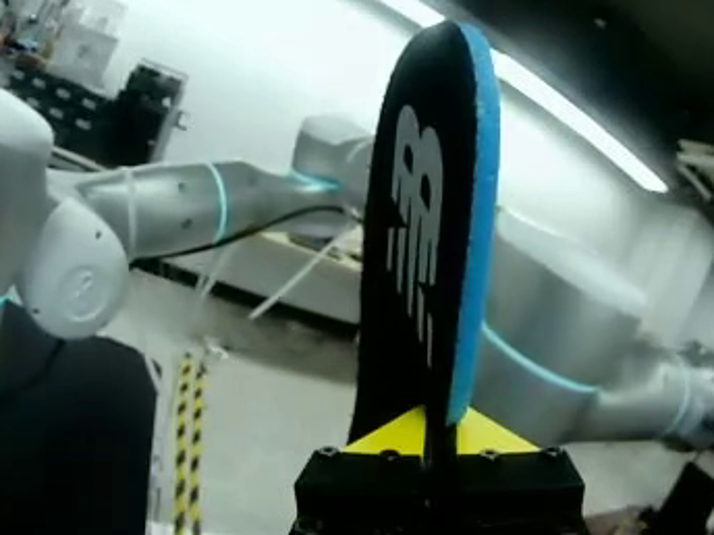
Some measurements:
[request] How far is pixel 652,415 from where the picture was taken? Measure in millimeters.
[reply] 361 mm
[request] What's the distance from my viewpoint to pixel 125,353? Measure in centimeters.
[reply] 85.0 cm
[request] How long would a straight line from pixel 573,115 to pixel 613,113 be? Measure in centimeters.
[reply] 43.5 cm
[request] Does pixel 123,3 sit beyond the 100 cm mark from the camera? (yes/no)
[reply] yes
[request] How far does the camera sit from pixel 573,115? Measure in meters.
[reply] 3.089 m
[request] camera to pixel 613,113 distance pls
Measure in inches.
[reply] 122.7 in
